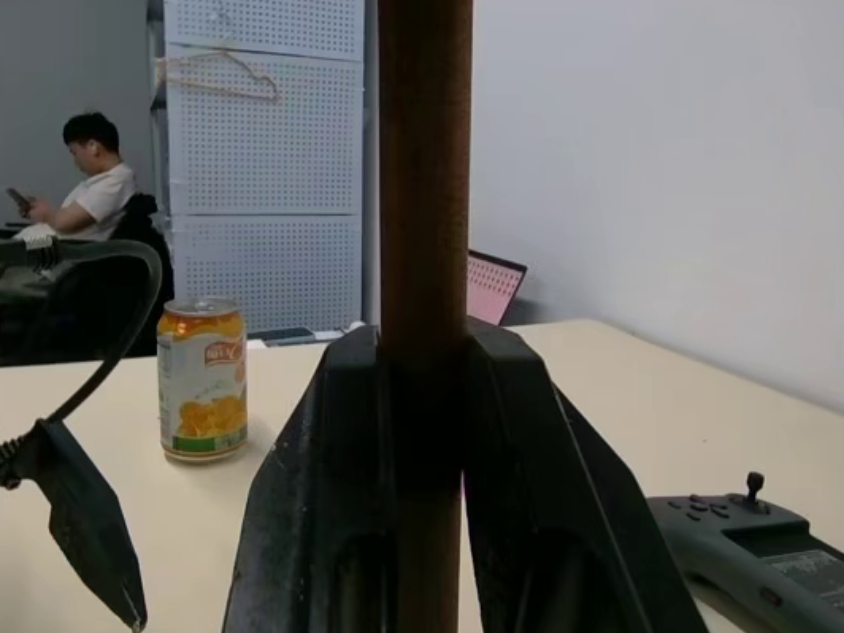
The can is roughly 6.0 centimeters across.
The longest side of the can is approximately 11.6 centimeters.
The can is at a depth of 43.3 centimeters.
